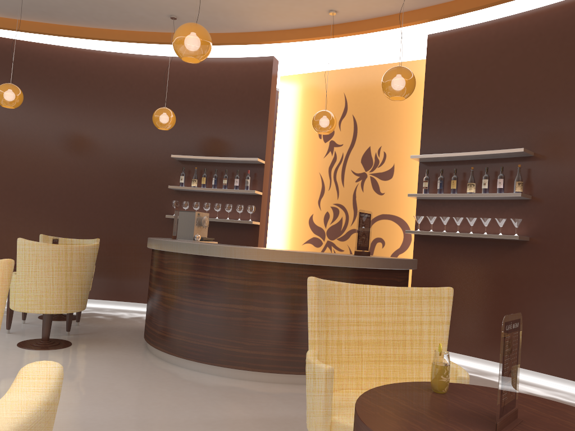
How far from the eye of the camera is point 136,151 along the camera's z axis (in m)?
7.42

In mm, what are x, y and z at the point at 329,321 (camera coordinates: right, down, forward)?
(208, 530, 2480)

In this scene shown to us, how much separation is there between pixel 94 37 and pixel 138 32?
641 millimetres

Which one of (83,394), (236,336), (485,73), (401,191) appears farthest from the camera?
(401,191)

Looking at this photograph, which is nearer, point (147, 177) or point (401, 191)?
point (401, 191)

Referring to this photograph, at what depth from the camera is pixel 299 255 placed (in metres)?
4.09

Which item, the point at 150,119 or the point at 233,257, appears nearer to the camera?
the point at 233,257

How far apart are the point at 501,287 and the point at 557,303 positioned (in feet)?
1.84

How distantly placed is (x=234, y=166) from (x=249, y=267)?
3.27m

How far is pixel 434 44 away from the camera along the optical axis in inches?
234

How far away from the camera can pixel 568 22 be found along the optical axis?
194 inches

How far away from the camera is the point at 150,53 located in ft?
25.0

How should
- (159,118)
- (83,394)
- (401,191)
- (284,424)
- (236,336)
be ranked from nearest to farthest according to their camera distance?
(284,424)
(83,394)
(236,336)
(159,118)
(401,191)

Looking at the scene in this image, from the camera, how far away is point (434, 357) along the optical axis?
1.80 m

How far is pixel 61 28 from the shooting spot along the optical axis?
711 cm

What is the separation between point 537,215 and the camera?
4990 mm

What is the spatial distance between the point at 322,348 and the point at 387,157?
492cm

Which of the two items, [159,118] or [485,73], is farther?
[159,118]

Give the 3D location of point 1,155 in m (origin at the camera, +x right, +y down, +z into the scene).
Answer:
(-4.12, -0.87, 7.18)

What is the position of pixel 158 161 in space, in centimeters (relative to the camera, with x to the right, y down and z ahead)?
(-191, -81, 740)

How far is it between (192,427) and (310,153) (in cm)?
515

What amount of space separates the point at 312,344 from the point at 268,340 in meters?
1.80

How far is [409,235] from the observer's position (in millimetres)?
6700
